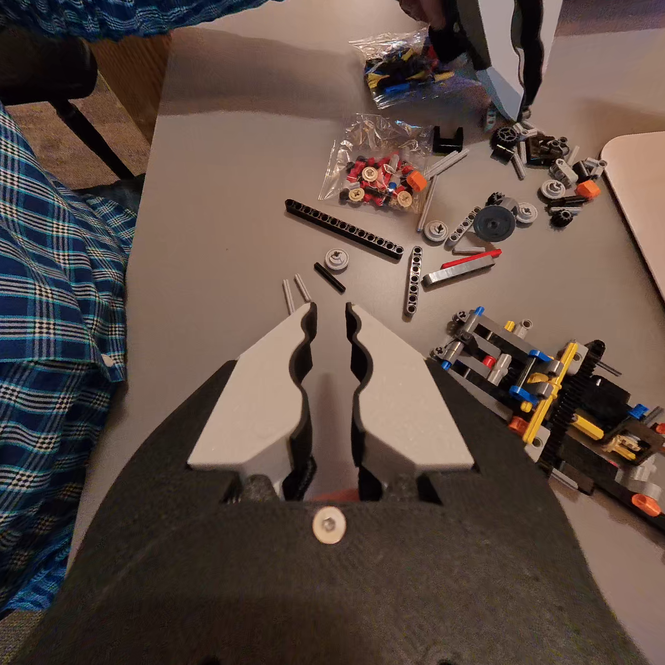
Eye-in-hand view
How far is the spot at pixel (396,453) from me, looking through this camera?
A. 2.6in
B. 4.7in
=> A.
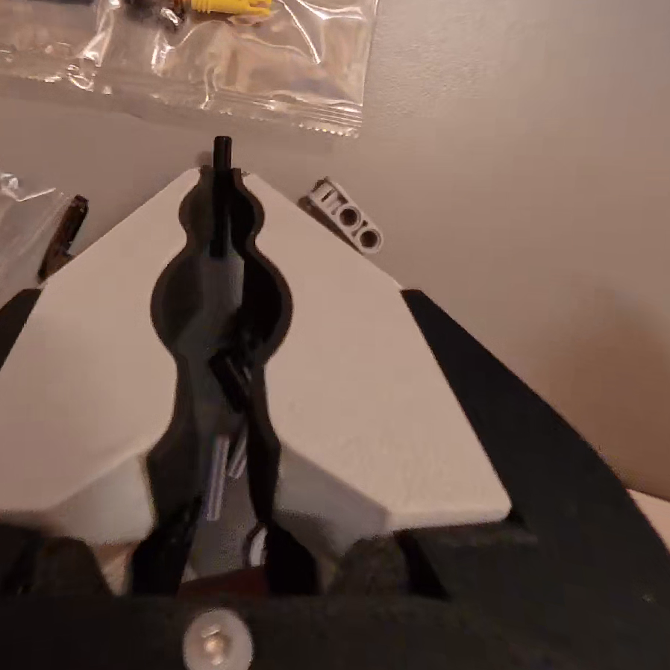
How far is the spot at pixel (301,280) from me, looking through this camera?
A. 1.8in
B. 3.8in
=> B.
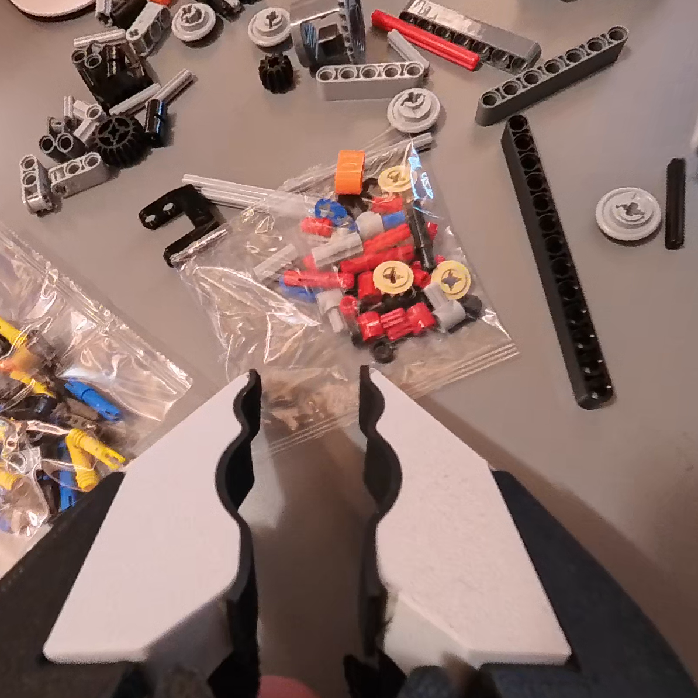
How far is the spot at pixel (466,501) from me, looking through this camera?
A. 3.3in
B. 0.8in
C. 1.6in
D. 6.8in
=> A.
